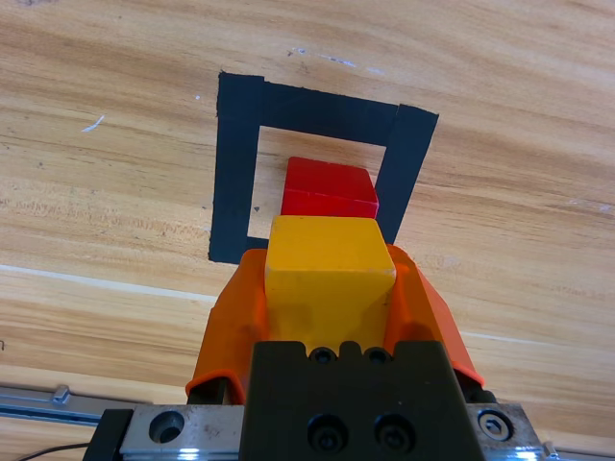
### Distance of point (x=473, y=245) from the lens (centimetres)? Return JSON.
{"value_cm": 21.3}

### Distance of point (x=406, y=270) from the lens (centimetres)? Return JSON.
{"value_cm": 12.5}

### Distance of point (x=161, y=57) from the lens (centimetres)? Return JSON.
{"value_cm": 16.4}

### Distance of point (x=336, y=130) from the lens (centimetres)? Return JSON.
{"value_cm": 18.0}

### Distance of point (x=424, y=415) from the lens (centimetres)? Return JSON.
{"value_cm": 6.8}

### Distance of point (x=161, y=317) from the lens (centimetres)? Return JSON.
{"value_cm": 24.3}

